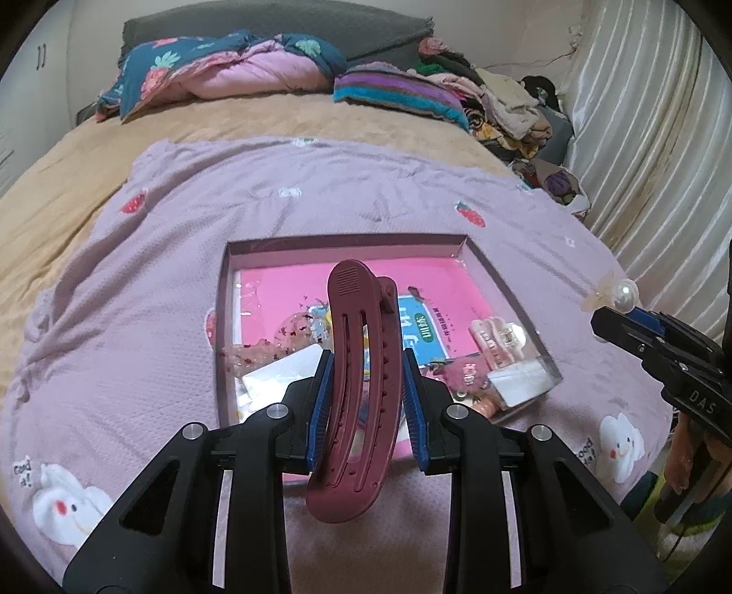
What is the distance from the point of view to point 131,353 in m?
0.189

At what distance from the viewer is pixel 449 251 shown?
365 millimetres

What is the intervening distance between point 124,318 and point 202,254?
11.6cm

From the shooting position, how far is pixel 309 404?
0.084m

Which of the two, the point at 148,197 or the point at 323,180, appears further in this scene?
the point at 323,180

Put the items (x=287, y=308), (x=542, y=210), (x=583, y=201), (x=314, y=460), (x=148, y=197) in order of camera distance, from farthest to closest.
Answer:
(x=583, y=201) → (x=542, y=210) → (x=148, y=197) → (x=287, y=308) → (x=314, y=460)

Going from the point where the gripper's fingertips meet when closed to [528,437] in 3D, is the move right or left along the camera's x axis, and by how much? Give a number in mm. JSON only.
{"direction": "right", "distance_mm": 46}

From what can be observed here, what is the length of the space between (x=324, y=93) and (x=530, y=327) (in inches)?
48.44

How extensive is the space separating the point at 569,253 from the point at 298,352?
55.7 centimetres

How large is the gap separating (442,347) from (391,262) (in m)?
0.123

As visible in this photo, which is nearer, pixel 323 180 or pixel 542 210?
pixel 323 180

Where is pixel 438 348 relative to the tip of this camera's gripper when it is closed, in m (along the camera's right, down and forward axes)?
(0.072, 0.021, 0.138)

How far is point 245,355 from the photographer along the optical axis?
0.189 meters

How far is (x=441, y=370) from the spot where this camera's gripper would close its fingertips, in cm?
13.8

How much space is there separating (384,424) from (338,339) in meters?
0.039

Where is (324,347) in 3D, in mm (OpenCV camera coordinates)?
(-31, 42, 207)

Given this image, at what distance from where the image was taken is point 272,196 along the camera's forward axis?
1.218 feet

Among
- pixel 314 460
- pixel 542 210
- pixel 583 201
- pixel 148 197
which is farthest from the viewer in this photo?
pixel 583 201

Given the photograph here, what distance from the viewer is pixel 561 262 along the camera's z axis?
0.437m

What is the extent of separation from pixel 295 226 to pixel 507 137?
169.9 cm

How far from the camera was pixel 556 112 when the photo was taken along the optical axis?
1.345 meters

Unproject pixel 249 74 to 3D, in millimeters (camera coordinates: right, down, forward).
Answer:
(-453, -844, 780)

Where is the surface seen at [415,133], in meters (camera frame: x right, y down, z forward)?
(0.159, -0.507, 0.791)

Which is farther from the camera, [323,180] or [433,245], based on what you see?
[323,180]

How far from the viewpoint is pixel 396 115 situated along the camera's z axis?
92.1 centimetres

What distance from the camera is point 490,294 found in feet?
1.071

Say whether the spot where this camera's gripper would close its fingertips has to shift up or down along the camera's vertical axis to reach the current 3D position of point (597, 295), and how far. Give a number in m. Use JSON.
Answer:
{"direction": "up", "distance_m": 0.032}
